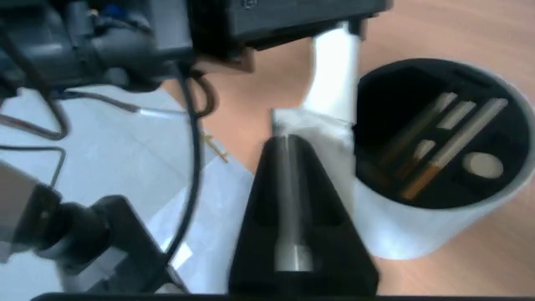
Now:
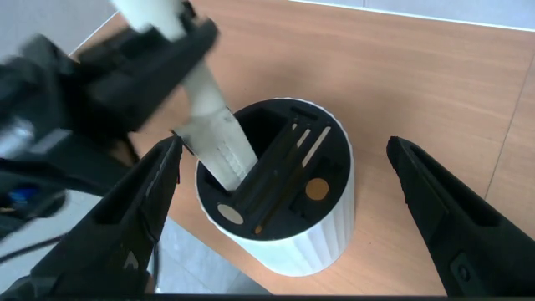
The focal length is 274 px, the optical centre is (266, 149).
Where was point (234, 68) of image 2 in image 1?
hidden
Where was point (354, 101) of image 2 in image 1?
hidden
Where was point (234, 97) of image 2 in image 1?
hidden
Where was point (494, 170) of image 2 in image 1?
out of view
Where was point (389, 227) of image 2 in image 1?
[500, 228]
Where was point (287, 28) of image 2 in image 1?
out of view
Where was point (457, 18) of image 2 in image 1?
out of view
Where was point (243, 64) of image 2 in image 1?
hidden
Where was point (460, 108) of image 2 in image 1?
out of view
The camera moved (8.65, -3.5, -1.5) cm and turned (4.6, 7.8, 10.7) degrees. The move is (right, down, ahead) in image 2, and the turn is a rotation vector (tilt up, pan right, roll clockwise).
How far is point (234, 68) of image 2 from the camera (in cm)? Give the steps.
In image 1: hidden, so can't triangulate
Depth: about 65.3 cm
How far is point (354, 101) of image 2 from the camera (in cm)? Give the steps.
In image 1: hidden, so can't triangulate
Depth: about 50.7 cm
